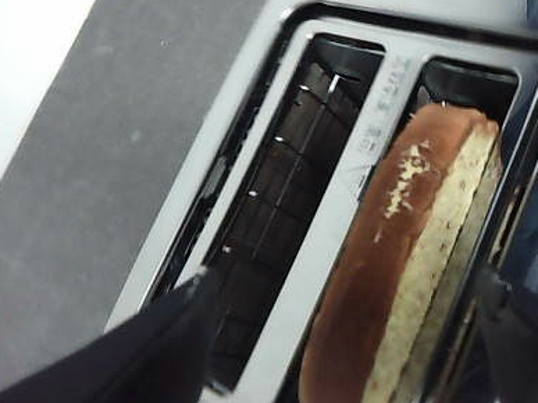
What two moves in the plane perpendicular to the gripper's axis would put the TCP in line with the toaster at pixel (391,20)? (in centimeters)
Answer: Right: 1.7 cm, up: 3.6 cm
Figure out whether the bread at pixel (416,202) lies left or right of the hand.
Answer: Right
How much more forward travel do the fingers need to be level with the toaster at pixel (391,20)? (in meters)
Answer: 0.141 m
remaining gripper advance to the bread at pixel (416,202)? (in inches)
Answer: 1.4 in
